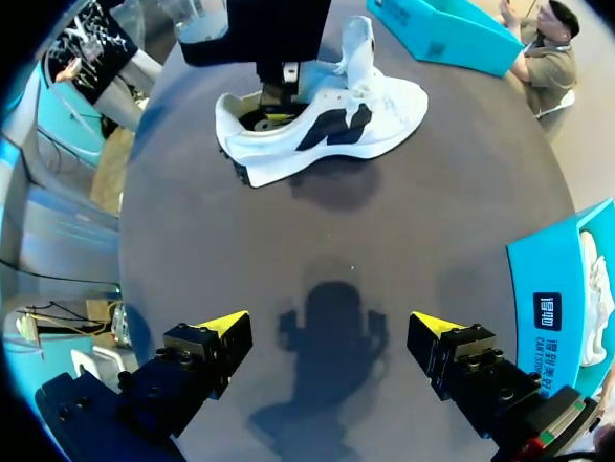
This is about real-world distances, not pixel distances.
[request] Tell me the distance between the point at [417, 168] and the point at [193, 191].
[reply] Best guess: 32.9 cm.
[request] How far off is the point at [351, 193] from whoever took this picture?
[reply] 27.4 cm, roughly.
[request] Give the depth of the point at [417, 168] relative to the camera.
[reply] Approximately 27.2 cm.
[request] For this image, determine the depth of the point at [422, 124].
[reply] It's roughly 28.6 cm from the lens.
